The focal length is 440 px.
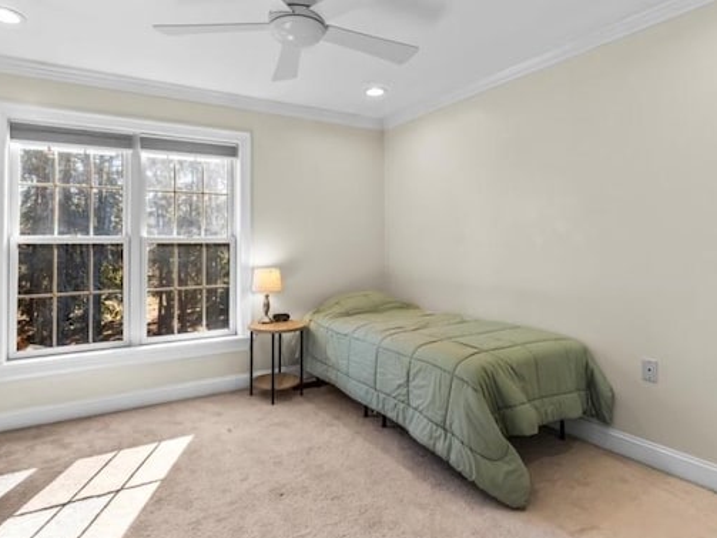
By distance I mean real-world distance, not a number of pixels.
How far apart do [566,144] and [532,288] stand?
981 millimetres

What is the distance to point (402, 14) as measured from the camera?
8.06ft

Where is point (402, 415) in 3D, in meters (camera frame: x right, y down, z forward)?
(0.25, 0.86, 2.67)

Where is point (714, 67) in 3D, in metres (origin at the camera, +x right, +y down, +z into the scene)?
(1.76, -1.00, 2.33)

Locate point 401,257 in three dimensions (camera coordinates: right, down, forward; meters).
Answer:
(0.41, -0.11, 4.40)

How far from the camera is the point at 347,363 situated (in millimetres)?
3242

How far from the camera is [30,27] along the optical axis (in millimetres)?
2393

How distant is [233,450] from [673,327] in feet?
8.39

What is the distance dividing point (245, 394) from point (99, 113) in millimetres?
2440

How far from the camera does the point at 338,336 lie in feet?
11.2

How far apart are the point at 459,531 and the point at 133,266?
9.18ft

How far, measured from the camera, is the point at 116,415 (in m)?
3.14

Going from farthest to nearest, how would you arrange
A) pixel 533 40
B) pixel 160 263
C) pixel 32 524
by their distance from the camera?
pixel 160 263
pixel 533 40
pixel 32 524

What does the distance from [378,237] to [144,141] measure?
233 centimetres

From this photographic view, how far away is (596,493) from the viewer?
90.9 inches

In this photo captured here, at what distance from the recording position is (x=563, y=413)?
2631mm

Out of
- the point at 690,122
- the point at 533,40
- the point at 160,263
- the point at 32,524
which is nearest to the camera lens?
the point at 32,524

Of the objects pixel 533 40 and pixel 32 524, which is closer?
pixel 32 524

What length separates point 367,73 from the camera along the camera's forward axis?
10.7ft

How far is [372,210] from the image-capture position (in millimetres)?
4501

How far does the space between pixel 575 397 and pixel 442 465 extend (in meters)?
0.88

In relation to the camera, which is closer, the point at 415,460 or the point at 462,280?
the point at 415,460

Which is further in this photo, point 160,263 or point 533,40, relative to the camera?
point 160,263
